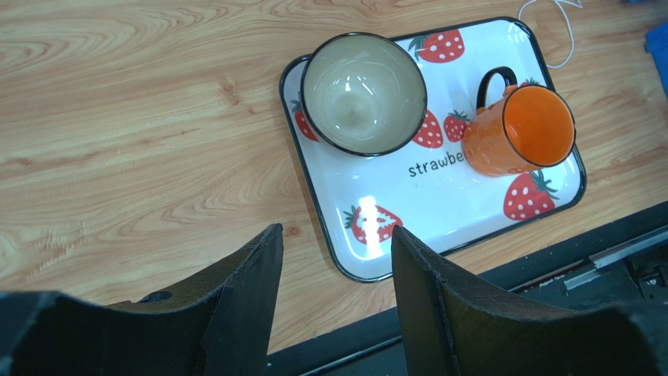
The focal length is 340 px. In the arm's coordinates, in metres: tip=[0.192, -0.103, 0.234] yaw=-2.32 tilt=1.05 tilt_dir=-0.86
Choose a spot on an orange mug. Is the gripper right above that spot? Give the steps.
Orange mug: at (497, 136)
Spot straight below the gripper: (299, 242)
Error right in the picture ~ 0.197 m
Error up in the picture ~ 0.110 m
Picture right, in the arm's axes = (cos(yaw), sin(yaw)) = (cos(-2.32), sin(-2.32)) = (-0.681, -0.732)
Picture up, in the arm's axes = (-sin(yaw), cos(yaw)) = (0.732, -0.681)
Move = error right * picture right + error up * picture up = 0.197 * (-0.681, -0.732) + 0.110 * (0.732, -0.681) = (-0.054, -0.219) m
New position = tip + move = (0.192, -0.103) + (-0.054, -0.219) = (0.138, -0.322) m
Length of the move = sqrt((-0.054)**2 + (-0.219)**2) = 0.226 m
Lined up (within 0.02 m)? 0.226 >= 0.02, so no
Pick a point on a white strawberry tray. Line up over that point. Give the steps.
White strawberry tray: at (416, 188)
Spot straight below the gripper: (299, 242)
Error right in the picture ~ 0.137 m
Error up in the picture ~ 0.064 m
Picture right, in the arm's axes = (cos(yaw), sin(yaw)) = (cos(-2.32), sin(-2.32)) = (-0.681, -0.732)
Picture up, in the arm's axes = (-sin(yaw), cos(yaw)) = (0.732, -0.681)
Move = error right * picture right + error up * picture up = 0.137 * (-0.681, -0.732) + 0.064 * (0.732, -0.681) = (-0.046, -0.144) m
New position = tip + move = (0.192, -0.103) + (-0.046, -0.144) = (0.146, -0.247) m
Length of the move = sqrt((-0.046)**2 + (-0.144)**2) = 0.151 m
Lined up before moving (within 0.02 m)? 0.151 >= 0.02, so no
